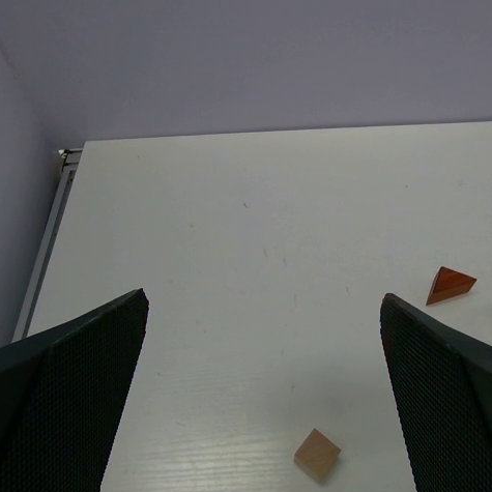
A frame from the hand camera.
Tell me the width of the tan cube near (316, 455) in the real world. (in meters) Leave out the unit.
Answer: 0.031
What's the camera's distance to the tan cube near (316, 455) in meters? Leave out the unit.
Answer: 0.355
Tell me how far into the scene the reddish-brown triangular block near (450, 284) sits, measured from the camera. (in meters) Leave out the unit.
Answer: 0.461
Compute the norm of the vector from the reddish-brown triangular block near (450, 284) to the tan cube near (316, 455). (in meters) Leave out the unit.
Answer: 0.241
